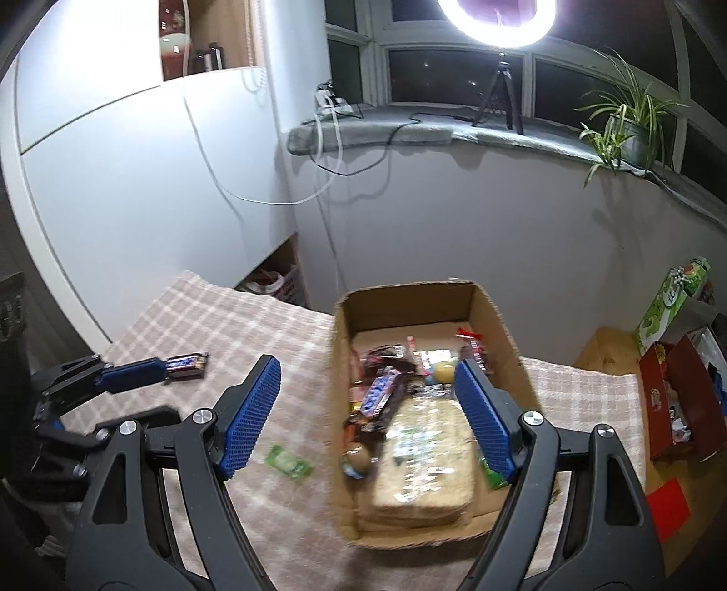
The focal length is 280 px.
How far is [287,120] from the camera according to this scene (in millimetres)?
656

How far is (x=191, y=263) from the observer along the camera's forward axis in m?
0.520

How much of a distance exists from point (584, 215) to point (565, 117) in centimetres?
80.6

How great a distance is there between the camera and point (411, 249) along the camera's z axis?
2.360 feet

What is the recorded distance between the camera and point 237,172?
576 millimetres

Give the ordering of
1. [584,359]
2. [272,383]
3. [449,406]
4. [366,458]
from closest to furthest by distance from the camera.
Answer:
[272,383]
[366,458]
[449,406]
[584,359]

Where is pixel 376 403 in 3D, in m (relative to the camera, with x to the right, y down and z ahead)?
(0.010, 0.098, 0.222)

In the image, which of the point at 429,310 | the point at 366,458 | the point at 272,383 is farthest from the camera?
the point at 429,310

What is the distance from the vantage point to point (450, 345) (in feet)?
1.045

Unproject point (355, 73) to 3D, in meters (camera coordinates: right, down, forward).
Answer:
(-0.046, -0.972, 1.006)

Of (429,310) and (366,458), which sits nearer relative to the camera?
(366,458)

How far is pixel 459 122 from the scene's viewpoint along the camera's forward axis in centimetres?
56.9

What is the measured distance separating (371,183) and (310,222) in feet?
0.793

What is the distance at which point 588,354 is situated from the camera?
60.7cm

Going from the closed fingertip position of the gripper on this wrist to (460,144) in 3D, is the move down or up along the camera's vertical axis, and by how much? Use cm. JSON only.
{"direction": "up", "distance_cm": 33.5}

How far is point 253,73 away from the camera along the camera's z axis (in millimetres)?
498

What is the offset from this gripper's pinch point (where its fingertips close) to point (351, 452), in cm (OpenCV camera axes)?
(-1.2, 9.7, 7.0)

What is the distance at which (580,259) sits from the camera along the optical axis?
52.3cm

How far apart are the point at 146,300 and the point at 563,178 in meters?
0.873

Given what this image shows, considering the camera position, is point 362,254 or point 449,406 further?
point 362,254

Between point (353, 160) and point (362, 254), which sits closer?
point (353, 160)

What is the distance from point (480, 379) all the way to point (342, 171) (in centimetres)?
66.1

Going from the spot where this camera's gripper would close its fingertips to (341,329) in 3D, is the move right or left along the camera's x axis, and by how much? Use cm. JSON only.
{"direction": "left", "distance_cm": 2.7}

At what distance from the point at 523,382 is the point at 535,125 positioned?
887mm

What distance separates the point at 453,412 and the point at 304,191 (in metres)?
0.698

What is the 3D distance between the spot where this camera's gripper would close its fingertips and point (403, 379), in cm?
12.2

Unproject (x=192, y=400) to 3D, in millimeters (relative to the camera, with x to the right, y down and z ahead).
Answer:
(-213, 140, 278)
